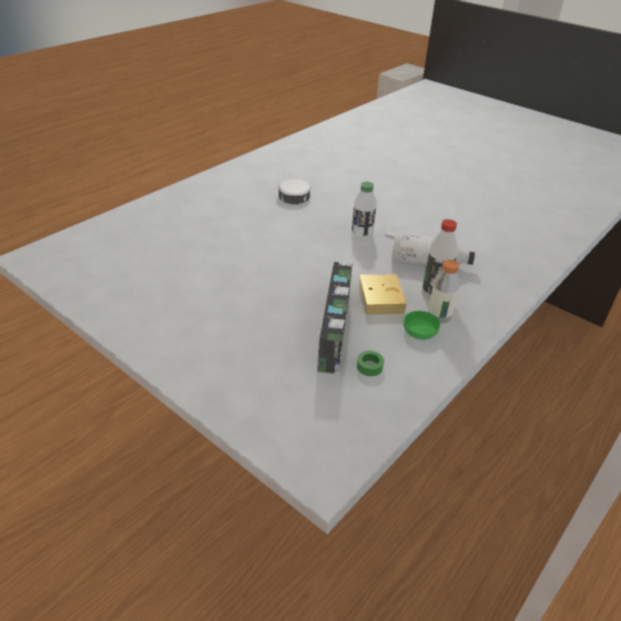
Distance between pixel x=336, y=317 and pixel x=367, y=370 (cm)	11.1
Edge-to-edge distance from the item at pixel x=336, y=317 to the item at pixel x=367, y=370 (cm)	3.1
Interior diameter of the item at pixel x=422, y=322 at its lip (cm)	7.0
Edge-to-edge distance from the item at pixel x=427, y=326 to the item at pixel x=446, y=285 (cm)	0.8
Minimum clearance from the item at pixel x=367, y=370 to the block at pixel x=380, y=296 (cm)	12.8
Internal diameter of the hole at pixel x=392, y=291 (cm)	2.9
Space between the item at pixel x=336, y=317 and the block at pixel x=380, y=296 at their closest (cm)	2.5
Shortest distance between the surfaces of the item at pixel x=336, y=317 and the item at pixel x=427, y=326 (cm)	11.2
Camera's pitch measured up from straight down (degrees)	51
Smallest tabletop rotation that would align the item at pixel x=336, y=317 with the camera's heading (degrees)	6
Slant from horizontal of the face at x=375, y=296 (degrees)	1
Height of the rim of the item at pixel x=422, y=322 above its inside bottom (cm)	1.8
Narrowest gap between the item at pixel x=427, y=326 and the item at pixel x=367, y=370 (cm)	9.1
